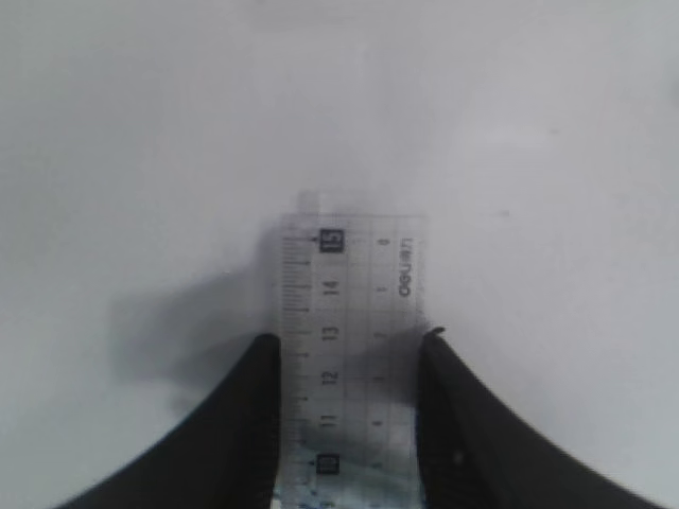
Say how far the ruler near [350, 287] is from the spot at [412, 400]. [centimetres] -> roughly 3.0 centimetres
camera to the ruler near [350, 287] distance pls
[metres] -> roughly 0.106 metres
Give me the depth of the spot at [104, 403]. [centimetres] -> roughly 12.3 centimetres
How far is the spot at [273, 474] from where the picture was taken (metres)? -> roughly 0.107 metres
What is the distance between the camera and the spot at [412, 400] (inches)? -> roughly 4.5 inches
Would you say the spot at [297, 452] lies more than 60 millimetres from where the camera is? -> yep
